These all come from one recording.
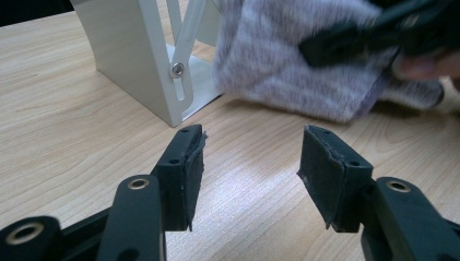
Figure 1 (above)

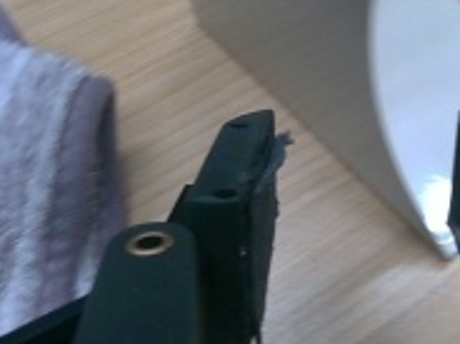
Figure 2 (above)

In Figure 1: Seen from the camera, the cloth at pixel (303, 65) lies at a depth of 17.4 centimeters.
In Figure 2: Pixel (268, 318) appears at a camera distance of 14.1 centimeters.
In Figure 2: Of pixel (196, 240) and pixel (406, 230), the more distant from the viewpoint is pixel (406, 230).
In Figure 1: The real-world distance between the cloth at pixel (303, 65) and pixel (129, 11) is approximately 12.2 centimeters.
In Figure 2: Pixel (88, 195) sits 15.1 centimeters from the camera.
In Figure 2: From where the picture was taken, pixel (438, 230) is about 14.5 centimeters away.
